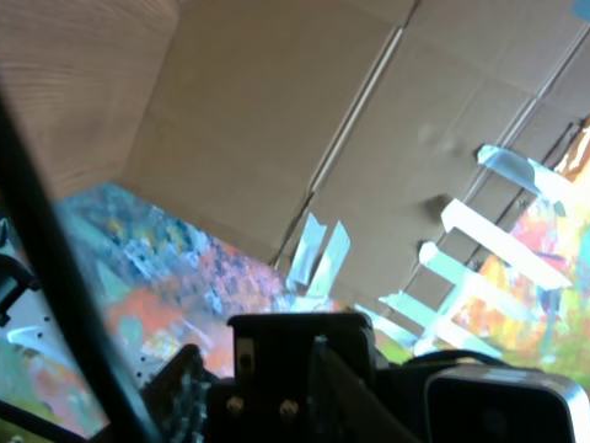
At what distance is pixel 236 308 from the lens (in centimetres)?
105.8

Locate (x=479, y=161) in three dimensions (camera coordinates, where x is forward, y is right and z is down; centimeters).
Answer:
(87.8, 38.9, -12.6)

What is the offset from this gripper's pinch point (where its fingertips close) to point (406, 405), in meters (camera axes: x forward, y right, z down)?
(0.061, 0.051, 0.036)

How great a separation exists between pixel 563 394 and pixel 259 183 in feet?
2.754

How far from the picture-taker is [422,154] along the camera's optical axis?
2.901 feet

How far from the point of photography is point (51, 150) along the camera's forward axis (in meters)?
0.629

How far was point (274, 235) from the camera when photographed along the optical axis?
97.2 centimetres

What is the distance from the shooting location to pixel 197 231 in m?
1.002

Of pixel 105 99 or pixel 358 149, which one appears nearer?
pixel 105 99

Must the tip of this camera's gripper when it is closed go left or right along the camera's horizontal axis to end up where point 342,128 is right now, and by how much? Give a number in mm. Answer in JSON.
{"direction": "right", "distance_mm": 110}

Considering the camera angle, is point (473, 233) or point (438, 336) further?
point (438, 336)

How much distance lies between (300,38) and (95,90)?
1.389ft

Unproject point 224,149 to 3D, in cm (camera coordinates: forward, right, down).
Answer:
(91.8, -16.5, -16.7)

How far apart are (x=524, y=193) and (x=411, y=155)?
251 mm

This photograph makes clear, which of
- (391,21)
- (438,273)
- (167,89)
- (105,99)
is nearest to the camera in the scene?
(105,99)

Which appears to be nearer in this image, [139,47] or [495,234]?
[139,47]

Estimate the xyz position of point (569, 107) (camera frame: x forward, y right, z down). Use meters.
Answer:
(0.830, 0.540, -0.224)

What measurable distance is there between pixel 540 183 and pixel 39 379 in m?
1.474

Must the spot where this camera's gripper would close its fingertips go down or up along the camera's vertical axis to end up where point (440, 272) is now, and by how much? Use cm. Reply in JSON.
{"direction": "down", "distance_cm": 8.6}

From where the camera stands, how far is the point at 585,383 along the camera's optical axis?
1018 millimetres

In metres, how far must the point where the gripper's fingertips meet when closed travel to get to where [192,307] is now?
1.032

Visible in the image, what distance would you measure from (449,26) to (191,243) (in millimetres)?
747

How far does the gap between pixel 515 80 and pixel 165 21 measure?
71.0 centimetres

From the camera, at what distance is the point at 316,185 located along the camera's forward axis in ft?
3.037

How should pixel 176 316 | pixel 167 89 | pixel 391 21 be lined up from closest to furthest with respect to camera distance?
1. pixel 391 21
2. pixel 167 89
3. pixel 176 316

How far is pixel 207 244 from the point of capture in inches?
39.77

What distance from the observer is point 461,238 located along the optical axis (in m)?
0.934
